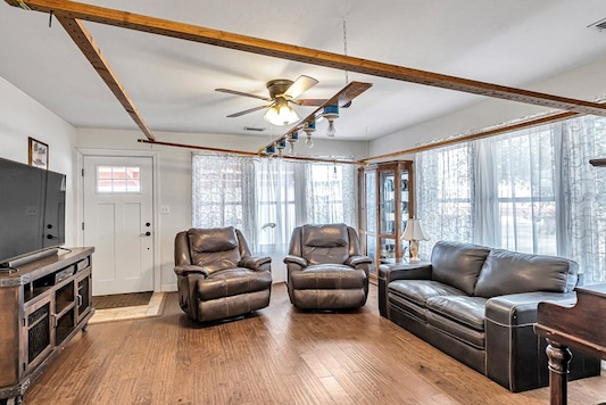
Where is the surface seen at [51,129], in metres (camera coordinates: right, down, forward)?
(-2.84, -0.83, 3.67)

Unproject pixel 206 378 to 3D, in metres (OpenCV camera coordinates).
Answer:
(-0.71, 1.29, 2.47)

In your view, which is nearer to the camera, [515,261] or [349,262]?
[515,261]

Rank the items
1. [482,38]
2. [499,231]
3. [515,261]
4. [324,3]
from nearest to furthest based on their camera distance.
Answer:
1. [324,3]
2. [482,38]
3. [515,261]
4. [499,231]

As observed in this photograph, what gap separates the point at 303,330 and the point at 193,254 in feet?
5.42

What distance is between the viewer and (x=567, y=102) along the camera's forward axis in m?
1.85

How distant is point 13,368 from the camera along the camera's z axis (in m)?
2.03

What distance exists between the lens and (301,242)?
4676mm

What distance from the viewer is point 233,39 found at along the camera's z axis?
3.83 ft

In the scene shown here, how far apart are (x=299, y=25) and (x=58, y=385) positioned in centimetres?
294

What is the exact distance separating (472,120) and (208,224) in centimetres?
373

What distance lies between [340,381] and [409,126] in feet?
11.9

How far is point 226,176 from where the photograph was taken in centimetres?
505

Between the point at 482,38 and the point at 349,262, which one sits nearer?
the point at 482,38

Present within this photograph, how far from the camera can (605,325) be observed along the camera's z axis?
1.35m

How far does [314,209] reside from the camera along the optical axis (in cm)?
552

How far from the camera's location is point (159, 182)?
483cm

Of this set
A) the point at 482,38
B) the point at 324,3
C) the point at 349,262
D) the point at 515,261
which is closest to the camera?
the point at 324,3

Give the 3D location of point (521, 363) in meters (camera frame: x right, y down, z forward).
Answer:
(1.46, 1.07, 2.32)

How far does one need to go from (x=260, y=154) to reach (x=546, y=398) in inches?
124

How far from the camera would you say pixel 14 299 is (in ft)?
6.66

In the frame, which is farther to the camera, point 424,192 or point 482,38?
point 424,192

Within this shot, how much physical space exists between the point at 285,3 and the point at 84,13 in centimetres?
105
